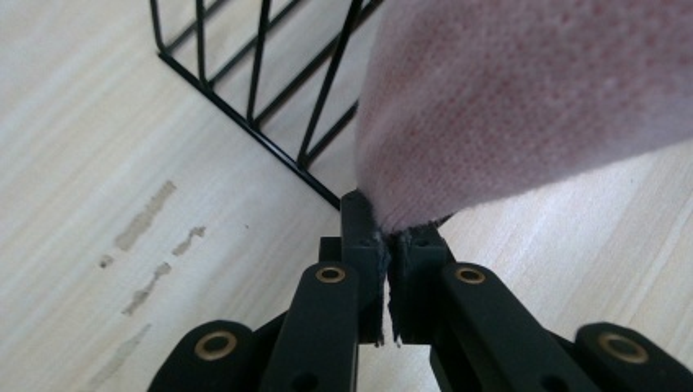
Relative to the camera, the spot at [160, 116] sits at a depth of 7.0 inches.
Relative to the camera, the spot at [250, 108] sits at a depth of 6.4 inches.
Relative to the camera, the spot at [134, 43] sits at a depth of 7.3 inches.
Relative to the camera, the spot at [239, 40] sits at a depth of 7.3 inches.
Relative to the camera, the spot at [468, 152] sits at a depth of 2.7 inches.
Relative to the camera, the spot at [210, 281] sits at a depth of 6.4 inches.
